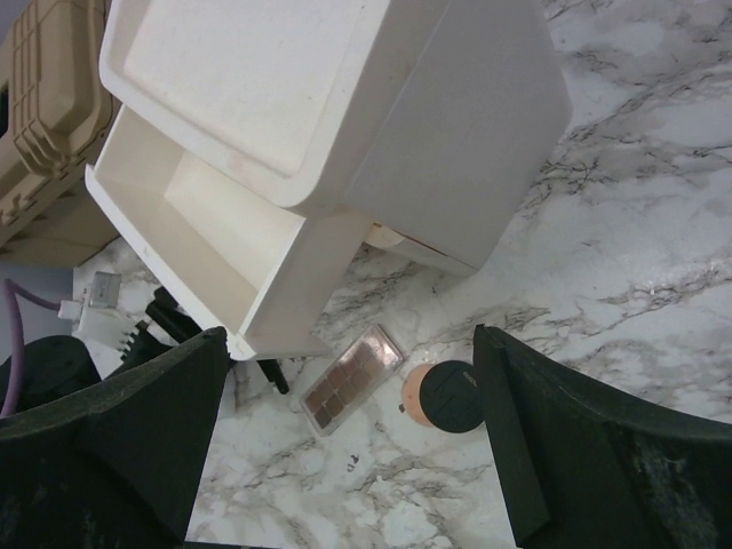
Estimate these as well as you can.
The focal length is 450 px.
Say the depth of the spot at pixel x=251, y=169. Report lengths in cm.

The camera is 24.4 cm from the spot at pixel x=251, y=169.

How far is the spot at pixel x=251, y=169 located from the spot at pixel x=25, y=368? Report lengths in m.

Looks like 0.246 m.

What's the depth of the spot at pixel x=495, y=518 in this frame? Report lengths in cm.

Maybe 39.0 cm.

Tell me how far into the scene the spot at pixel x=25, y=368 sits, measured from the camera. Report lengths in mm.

The camera is 330 mm from the spot at pixel x=25, y=368.

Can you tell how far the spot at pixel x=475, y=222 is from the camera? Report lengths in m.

Maybe 0.366 m.

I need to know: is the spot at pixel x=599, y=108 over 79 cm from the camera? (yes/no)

No

